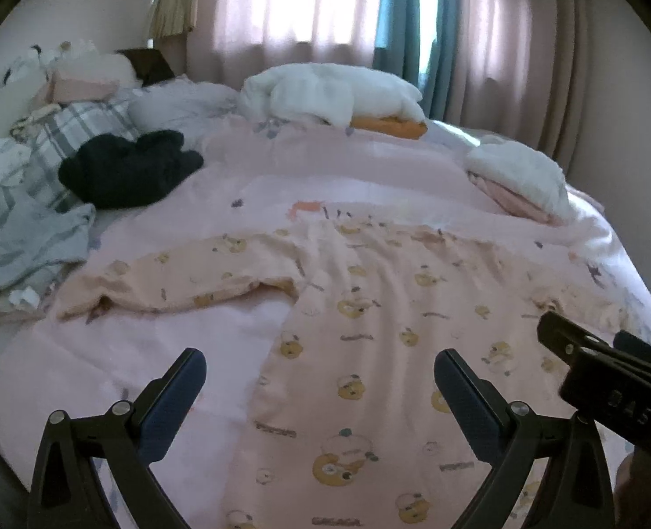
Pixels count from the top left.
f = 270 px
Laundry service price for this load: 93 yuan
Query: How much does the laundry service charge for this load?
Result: 93 yuan
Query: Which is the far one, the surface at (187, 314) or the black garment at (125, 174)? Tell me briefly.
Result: The black garment at (125, 174) is the more distant one.
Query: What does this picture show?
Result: Black robot grippers reach toward a bed where a long-sleeved garment with a yellow cartoon print is spread out, with other folded clothes and fabrics around it.
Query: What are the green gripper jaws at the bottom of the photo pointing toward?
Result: The jaws are black, not green; they point toward the bed.
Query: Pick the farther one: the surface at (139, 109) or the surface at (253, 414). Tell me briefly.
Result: The surface at (139, 109) is the more distant one.
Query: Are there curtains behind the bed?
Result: Yes, curtains hang behind the bed.
